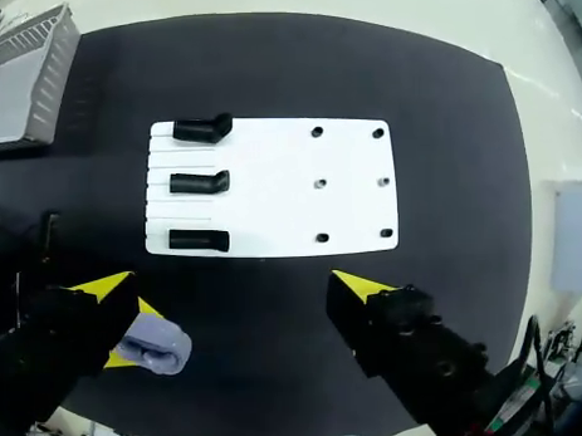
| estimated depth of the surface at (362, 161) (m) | 0.31 |
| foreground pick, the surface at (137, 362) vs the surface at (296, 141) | surface at (137, 362) |
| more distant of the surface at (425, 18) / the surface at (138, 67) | surface at (425, 18) |
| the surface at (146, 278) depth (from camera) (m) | 0.28 |
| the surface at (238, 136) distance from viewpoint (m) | 0.29 |
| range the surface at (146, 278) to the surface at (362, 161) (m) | 0.29 |
